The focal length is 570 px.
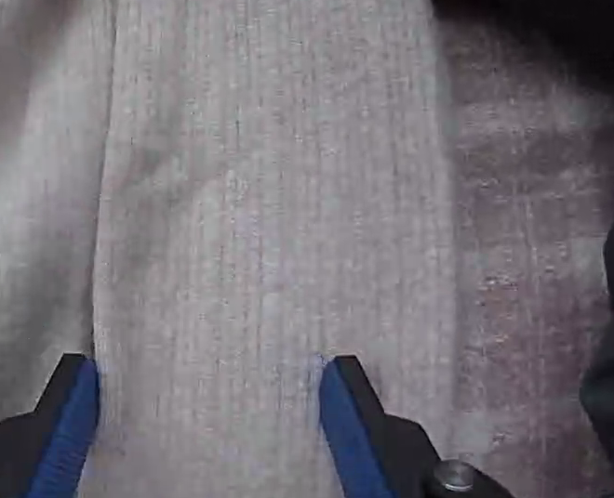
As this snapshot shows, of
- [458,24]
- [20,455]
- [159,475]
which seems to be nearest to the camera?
[20,455]

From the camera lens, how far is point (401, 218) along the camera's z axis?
0.400 feet

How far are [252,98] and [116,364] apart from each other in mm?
65

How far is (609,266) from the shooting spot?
0.124 m

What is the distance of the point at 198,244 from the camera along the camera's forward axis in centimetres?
12.0

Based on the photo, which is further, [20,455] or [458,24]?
[458,24]

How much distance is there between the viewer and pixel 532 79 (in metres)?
0.135

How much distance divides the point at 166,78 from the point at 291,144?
33 millimetres

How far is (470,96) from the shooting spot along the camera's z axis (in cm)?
13.4

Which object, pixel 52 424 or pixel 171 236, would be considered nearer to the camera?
pixel 52 424

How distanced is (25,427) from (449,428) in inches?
3.26

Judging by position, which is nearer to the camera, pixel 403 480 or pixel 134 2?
pixel 403 480

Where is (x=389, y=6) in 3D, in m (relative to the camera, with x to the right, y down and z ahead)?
(0.022, -0.058, 0.128)

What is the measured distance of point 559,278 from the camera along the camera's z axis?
0.412 feet

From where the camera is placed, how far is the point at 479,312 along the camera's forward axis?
124 mm

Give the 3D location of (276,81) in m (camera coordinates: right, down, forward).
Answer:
(-0.006, -0.038, 0.125)

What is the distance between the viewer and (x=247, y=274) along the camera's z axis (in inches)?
4.68

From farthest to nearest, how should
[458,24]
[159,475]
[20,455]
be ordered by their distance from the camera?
[458,24] > [159,475] > [20,455]

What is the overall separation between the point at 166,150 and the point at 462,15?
3.36 inches

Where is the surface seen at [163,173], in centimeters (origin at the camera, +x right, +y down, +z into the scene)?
(-3.1, -1.7, 12.2)

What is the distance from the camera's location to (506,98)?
5.28 inches

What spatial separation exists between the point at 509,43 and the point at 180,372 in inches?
4.51

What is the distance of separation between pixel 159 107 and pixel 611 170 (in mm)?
113
